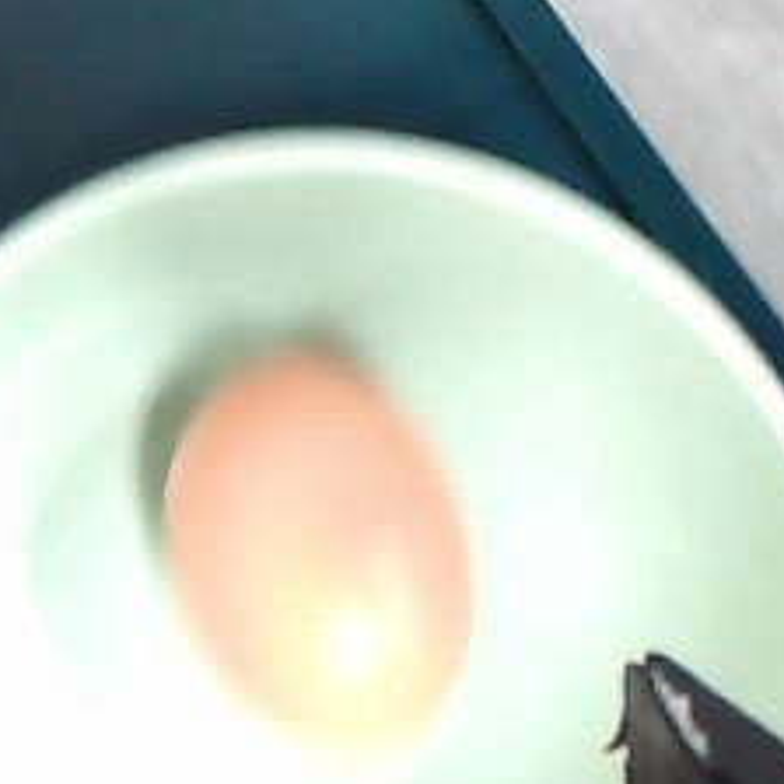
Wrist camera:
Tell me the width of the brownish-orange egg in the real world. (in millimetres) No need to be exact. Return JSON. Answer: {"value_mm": 45}
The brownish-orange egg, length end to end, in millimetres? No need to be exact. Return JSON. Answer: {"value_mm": 63}
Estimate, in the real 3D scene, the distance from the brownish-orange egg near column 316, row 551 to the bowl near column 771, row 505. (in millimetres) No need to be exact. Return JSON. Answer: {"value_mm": 66}
